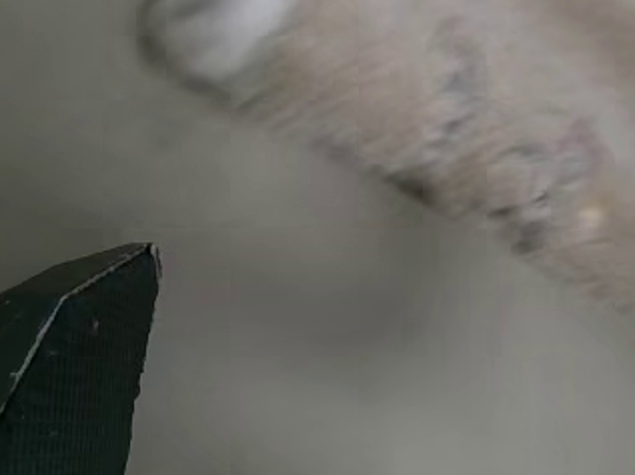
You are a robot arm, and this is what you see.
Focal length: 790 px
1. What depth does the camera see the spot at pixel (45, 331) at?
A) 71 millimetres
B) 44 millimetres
A) 71 millimetres
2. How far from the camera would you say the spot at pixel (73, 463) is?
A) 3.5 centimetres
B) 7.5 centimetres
B) 7.5 centimetres
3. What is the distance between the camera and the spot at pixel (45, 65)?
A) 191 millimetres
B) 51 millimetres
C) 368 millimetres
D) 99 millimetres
D) 99 millimetres
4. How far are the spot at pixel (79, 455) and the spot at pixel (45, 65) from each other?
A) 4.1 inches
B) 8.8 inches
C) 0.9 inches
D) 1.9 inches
D) 1.9 inches
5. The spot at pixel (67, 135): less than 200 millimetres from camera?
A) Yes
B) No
A) Yes
